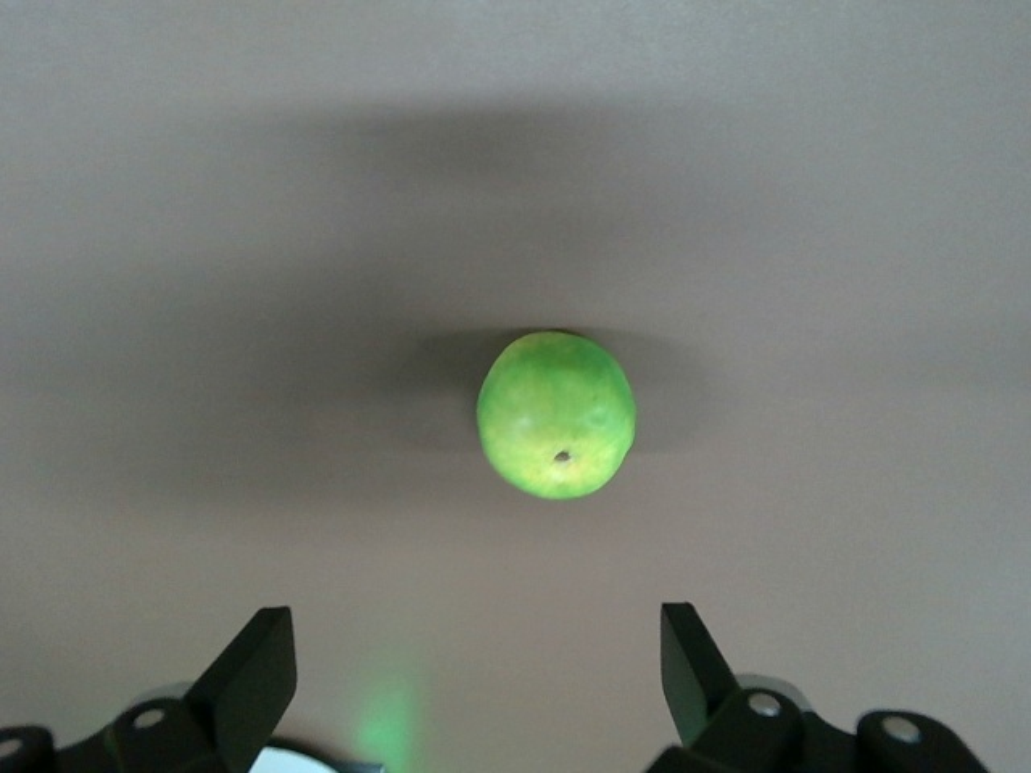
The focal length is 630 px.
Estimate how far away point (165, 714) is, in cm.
10.4
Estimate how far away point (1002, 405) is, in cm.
33.8
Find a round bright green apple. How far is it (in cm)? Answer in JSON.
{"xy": [556, 411], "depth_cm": 28.7}
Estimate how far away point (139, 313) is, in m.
0.345
